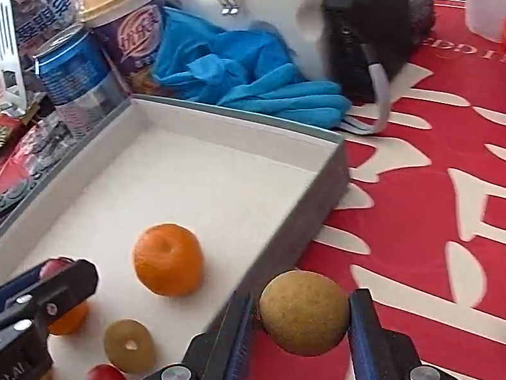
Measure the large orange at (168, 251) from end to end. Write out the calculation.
Real size ≈ 3.7 cm
Endpoints: (168, 223), (168, 296)
Apparent size = 296 − 223 = 73 px
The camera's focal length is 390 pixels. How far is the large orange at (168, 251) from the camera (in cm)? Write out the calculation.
Depth = focal length × real size / apparent size = 390 × 3.7 / 73 = 19.8 cm
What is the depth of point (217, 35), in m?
0.304
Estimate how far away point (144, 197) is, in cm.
26.6
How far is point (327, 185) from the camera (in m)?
0.206
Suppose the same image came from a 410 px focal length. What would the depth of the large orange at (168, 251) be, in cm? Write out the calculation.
Depth = focal length × real size / apparent size = 410 × 3.7 / 73 = 20.8 cm
